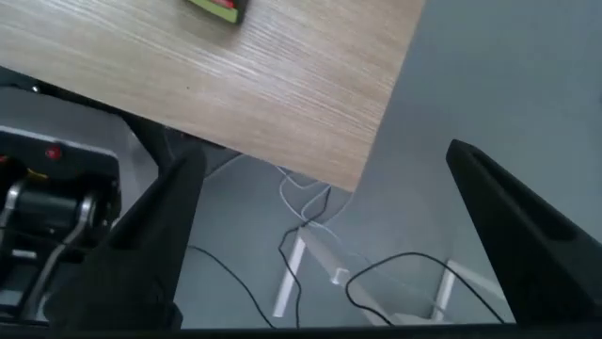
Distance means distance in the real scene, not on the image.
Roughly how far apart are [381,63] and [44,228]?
2.713 ft

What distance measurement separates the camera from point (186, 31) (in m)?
0.287

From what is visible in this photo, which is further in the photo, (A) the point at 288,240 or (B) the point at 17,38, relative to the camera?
(A) the point at 288,240

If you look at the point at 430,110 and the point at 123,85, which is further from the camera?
the point at 430,110

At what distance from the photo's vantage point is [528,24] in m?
1.293

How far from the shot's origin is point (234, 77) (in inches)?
12.07

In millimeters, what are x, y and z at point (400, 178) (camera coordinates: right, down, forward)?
(386, 41, 1184)

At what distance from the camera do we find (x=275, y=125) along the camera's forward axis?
326 mm

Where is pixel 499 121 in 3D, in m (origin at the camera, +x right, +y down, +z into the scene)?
(0.844, -0.198, 1.289)

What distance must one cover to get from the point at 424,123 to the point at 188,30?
3.537ft

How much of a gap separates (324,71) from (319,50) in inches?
0.87

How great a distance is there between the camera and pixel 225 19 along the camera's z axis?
29.9 centimetres

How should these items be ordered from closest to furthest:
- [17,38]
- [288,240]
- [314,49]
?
[17,38]
[314,49]
[288,240]

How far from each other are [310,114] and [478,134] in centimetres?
118.2

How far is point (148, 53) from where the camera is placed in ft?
0.915

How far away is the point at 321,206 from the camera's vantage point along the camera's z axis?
3.608ft

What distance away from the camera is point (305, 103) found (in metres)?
0.333

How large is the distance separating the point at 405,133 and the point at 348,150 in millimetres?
894

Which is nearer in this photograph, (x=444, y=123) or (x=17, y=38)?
(x=17, y=38)

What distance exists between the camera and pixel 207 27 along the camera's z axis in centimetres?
29.3

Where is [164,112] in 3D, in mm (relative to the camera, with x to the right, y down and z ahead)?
(-128, -52, 290)

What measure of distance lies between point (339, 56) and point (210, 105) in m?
0.149

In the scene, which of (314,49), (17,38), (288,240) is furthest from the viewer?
(288,240)
